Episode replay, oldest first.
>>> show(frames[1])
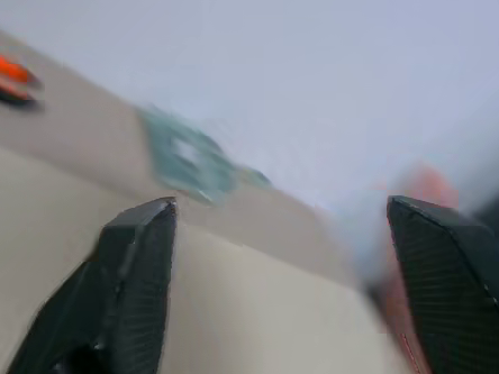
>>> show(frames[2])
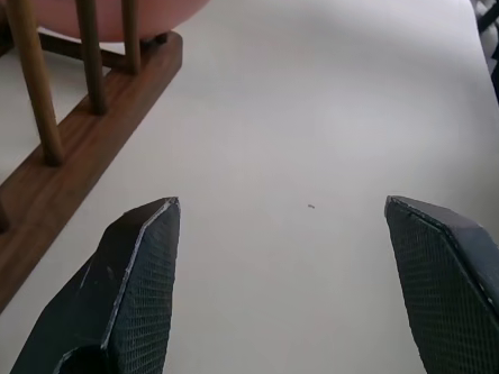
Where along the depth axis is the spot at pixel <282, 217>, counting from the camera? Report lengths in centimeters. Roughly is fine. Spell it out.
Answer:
twenty centimetres
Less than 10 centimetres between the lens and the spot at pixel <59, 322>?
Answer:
yes
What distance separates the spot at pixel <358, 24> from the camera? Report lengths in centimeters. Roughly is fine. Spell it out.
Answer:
thirty-five centimetres
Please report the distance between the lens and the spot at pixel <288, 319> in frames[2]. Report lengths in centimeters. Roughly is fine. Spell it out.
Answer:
seventeen centimetres
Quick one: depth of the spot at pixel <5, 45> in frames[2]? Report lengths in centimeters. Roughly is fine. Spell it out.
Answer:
twenty-five centimetres
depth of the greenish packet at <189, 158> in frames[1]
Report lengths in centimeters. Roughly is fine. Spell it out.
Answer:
fifty-eight centimetres
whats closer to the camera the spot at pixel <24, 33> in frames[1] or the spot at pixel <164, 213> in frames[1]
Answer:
the spot at pixel <164, 213> in frames[1]
